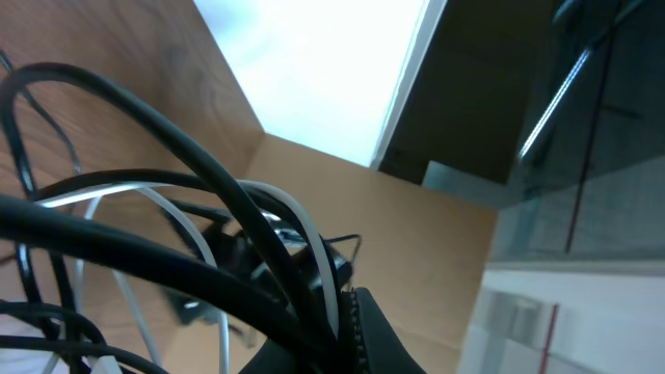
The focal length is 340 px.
> What is the true 3D distance from the surface at (610,251) to the surface at (627,163)? Report lengths in m.
0.59
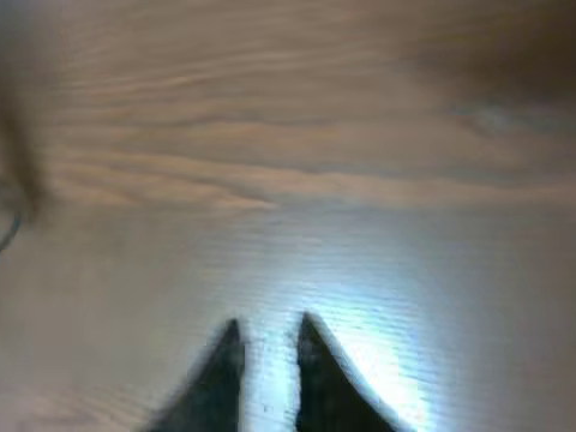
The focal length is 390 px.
> What is the true 3D distance from the surface at (139,347) to the surface at (46,408)? Report lengths in m.
0.14
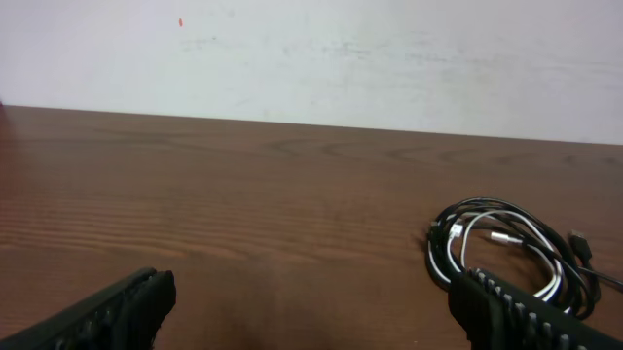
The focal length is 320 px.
> What is the true 3D distance from the surface at (299,323) to the surface at (452,15)? Report lengths in m.
0.53
